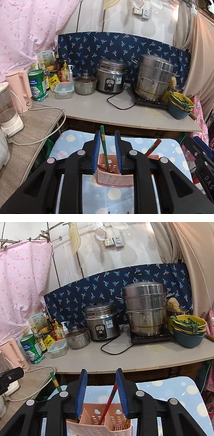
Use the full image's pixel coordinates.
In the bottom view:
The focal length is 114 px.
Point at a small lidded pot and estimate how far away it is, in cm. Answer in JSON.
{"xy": [78, 337], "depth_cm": 79.3}
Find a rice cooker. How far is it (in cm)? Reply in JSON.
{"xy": [100, 322], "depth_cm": 76.5}
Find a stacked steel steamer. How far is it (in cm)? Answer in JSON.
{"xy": [144, 307], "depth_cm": 57.5}
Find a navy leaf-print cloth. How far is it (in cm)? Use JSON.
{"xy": [100, 291], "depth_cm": 92.5}
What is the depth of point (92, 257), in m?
0.87
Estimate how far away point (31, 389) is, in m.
0.47
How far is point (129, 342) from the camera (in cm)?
74.3
